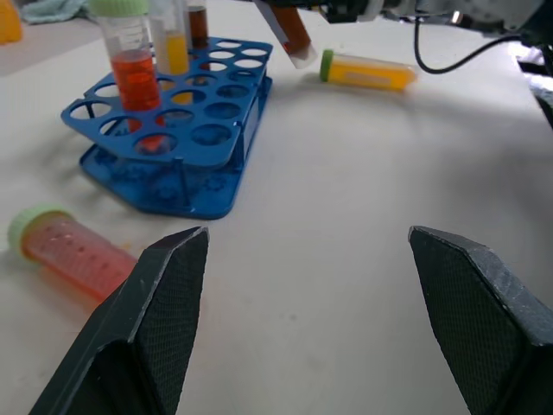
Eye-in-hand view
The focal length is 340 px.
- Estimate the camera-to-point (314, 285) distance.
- 190 mm
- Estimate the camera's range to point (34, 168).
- 261 mm
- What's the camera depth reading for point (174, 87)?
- 281 mm
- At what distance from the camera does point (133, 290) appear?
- 64 mm
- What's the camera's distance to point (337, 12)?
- 318 mm
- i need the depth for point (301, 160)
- 285 mm
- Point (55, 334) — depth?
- 163 mm
